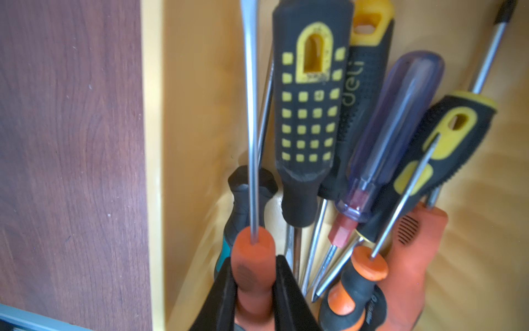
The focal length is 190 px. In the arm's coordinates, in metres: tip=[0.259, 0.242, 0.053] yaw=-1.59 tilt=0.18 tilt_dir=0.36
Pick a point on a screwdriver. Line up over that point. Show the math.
Screwdriver: pixel (253, 246)
Going straight down, the gripper lands at: (257, 268)
Error right in the image ≈ 0.000 m
Error up in the image ≈ 0.026 m
Image right, in the arm's axes = (cos(yaw), sin(yaw)) = (cos(-1.59), sin(-1.59)) = (-0.019, -1.000)
Image up, in the arm's axes = (-sin(yaw), cos(yaw)) = (1.000, -0.019)
Move = error right * image right + error up * image up = 0.000 * (-0.019, -1.000) + 0.026 * (1.000, -0.019) = (0.026, 0.000) m
Goal = tip + move = (0.259, 0.242) + (0.026, 0.000) = (0.285, 0.242) m
Length of the move = sqrt(0.026^2 + 0.000^2) = 0.026 m
Lined up before moving (within 0.02 m)? 0.026 >= 0.02, so no
